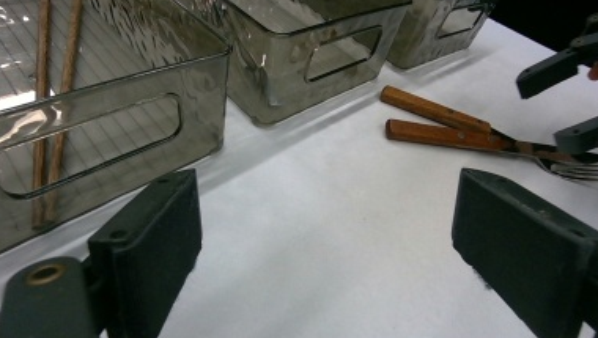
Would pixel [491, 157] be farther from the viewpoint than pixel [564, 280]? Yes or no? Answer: yes
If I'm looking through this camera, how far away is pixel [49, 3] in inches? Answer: 11.8
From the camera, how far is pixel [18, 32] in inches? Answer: 10.7
